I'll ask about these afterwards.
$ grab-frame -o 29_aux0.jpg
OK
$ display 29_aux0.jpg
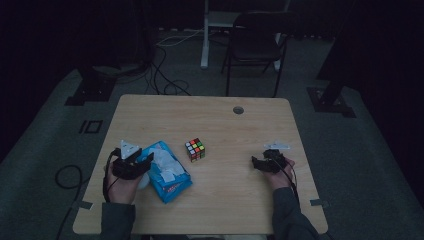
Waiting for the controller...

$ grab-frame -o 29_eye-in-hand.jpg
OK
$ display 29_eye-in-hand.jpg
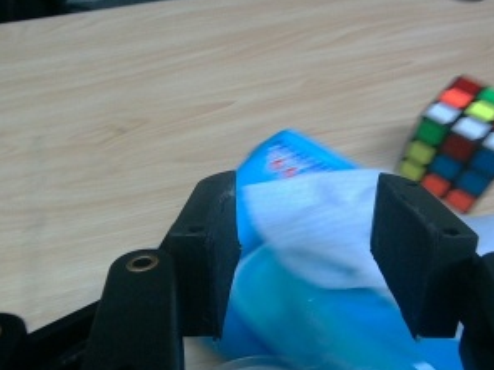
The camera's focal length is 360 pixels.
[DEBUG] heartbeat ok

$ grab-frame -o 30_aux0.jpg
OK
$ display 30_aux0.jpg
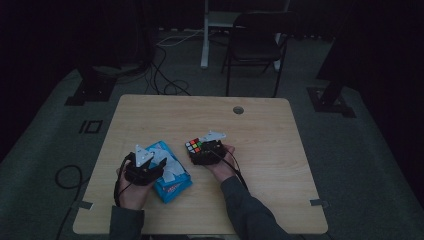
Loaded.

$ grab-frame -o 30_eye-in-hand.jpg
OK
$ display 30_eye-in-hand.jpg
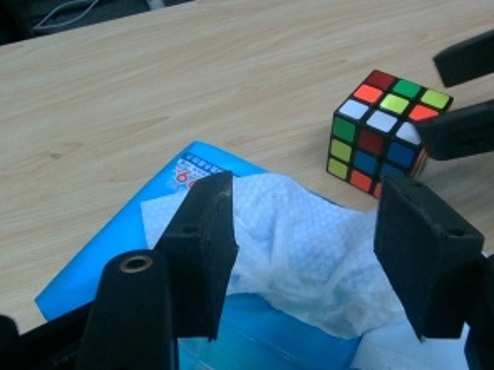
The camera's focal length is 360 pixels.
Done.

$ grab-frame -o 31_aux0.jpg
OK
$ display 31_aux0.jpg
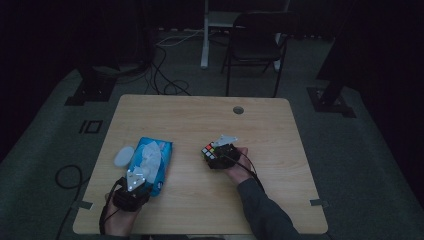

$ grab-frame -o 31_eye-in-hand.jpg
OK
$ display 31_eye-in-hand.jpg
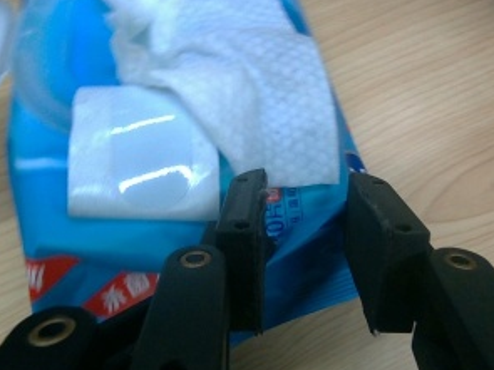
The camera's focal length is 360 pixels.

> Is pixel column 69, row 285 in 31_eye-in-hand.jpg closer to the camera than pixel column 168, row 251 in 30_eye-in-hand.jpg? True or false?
false
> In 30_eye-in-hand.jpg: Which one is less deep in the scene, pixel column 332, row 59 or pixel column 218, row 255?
pixel column 218, row 255
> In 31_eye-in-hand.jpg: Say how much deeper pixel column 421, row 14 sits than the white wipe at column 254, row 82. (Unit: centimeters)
8.8
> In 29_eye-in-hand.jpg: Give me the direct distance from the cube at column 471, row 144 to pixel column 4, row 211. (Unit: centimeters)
29.8
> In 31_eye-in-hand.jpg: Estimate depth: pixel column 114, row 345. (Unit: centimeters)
6.6
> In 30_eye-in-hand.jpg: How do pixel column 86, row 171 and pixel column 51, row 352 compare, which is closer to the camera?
pixel column 51, row 352
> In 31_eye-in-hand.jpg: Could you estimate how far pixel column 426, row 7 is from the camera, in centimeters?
22.0
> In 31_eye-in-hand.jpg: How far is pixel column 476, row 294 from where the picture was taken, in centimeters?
5.9
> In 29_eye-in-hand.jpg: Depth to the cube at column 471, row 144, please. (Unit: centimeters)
19.9
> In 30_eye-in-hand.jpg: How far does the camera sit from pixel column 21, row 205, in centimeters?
27.1
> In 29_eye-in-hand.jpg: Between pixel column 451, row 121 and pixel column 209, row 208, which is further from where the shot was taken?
pixel column 451, row 121
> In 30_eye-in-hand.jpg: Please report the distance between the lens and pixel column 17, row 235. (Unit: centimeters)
25.5
